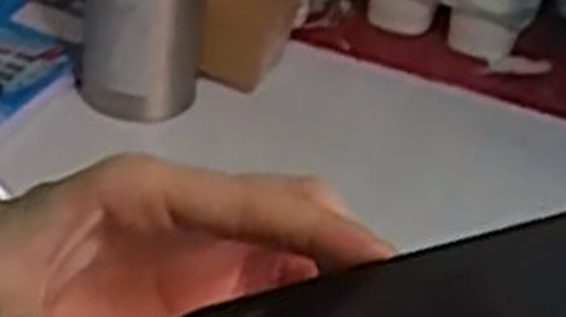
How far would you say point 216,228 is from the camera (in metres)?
0.358

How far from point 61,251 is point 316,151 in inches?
26.20

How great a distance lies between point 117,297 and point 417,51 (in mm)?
727

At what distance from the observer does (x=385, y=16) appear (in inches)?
43.20

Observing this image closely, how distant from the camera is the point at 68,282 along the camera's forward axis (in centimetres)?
37.2

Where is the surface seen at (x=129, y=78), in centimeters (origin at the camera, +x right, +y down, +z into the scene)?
(-10.7, -5.6, 92.5)

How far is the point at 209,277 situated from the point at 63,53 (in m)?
0.587

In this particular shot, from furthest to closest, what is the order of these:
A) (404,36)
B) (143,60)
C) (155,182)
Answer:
(404,36) > (143,60) > (155,182)

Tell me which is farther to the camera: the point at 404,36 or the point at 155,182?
the point at 404,36

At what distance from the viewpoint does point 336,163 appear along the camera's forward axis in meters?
1.029

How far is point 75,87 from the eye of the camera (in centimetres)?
93.8

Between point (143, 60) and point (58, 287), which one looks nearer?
point (58, 287)

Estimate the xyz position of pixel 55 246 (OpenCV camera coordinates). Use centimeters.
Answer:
(-6.3, 2.4, 36.2)

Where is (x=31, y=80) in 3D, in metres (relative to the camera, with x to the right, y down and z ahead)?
(-0.177, -0.055, 0.931)

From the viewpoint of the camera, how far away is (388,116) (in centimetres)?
104.7

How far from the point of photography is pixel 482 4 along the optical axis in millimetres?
1077

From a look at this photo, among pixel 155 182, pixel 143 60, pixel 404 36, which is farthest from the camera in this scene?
pixel 404 36

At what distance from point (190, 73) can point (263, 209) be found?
0.620m

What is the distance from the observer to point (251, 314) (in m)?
0.355

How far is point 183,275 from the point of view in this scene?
0.392m

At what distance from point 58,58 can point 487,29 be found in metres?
0.353

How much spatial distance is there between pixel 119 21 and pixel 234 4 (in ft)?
0.341
